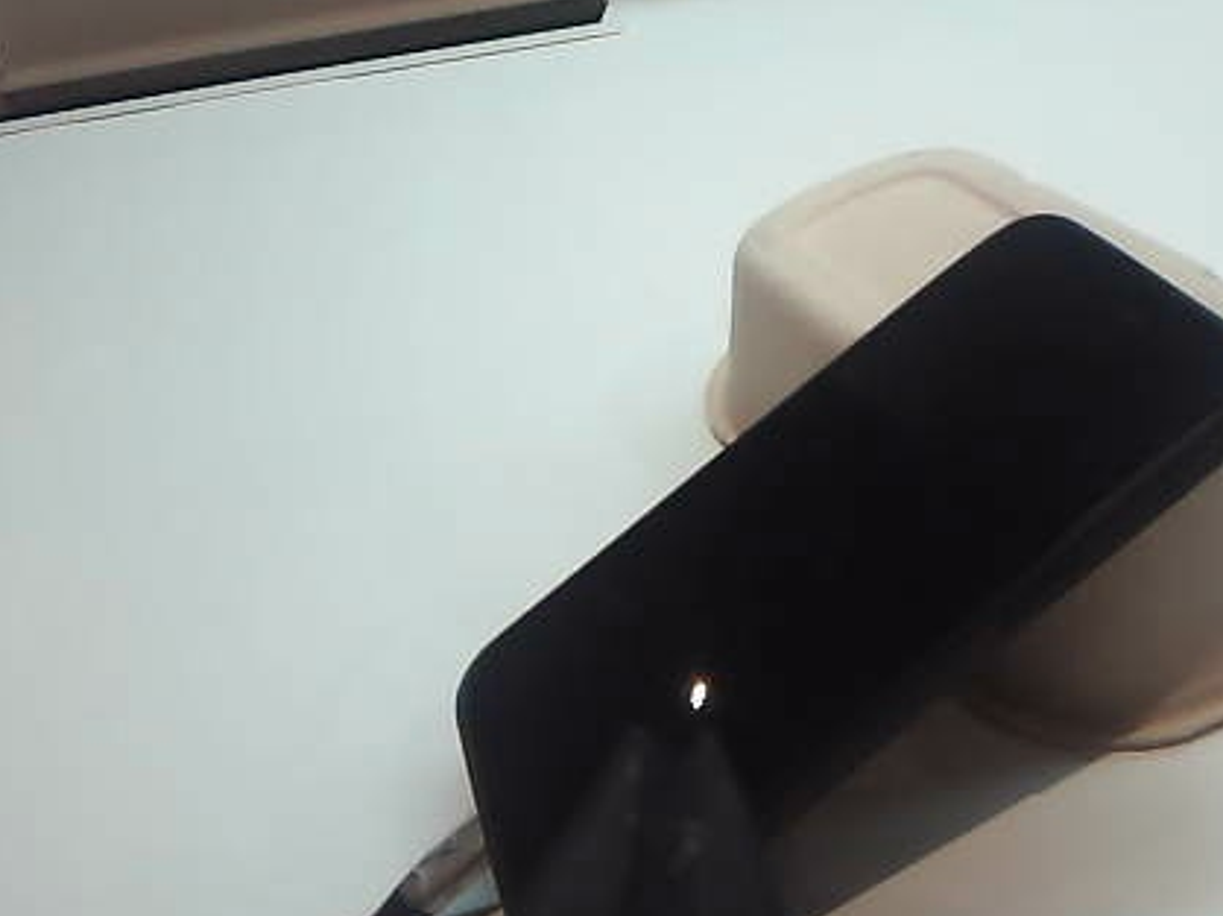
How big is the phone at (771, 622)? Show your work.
Real size: about 16.3 cm
Endpoints: (491, 853), (1176, 290)
Apparent size = sqrt((1176 - 491)^2 + (853 - 290)^2) = 887 px
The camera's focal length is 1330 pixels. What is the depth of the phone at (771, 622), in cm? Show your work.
Distance from the camera = focal length * real size / apparent size = 1330 * 16.3 / 887 = 24.4 cm
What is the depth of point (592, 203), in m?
0.500
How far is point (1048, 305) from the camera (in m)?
0.264
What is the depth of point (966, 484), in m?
0.244
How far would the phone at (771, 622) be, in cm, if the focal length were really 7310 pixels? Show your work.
Distance from the camera = focal length * real size / apparent size = 7310 * 16.3 / 887 = 134.3 cm
